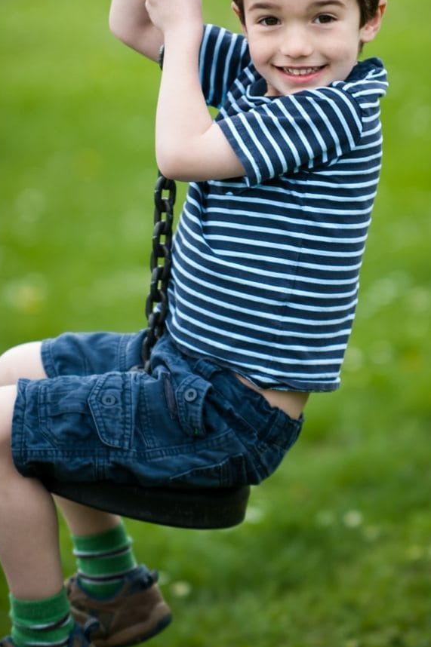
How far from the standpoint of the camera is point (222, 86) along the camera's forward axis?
23.2ft

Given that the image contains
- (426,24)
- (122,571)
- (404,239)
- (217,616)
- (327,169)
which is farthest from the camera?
(426,24)

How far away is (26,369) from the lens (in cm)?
711

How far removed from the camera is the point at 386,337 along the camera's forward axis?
16.9 meters

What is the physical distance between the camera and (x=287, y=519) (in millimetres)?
12933

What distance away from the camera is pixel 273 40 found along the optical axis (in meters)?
6.35

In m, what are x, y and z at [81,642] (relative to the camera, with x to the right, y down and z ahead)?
(-0.36, 0.84, 6.84)

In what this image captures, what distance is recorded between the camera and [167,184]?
6.81 m

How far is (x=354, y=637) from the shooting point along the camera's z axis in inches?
428

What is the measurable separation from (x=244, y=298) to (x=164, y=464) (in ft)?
1.61

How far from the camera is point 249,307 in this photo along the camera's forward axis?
649 cm

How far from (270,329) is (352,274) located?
29 centimetres

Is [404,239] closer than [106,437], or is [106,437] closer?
[106,437]

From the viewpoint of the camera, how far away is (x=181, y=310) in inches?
266

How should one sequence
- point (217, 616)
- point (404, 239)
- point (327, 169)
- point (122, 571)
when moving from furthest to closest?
point (404, 239), point (217, 616), point (122, 571), point (327, 169)

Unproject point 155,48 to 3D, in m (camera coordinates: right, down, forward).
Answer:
(-0.17, -0.78, 7.34)

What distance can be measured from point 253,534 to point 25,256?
8.89 metres

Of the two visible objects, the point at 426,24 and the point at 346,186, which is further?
the point at 426,24

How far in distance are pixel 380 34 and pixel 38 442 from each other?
78.2 ft

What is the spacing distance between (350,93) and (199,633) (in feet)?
17.2

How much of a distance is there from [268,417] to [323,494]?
6780 millimetres

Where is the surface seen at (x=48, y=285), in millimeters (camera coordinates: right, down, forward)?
(-1294, -296, 20013)

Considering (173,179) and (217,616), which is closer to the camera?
(173,179)
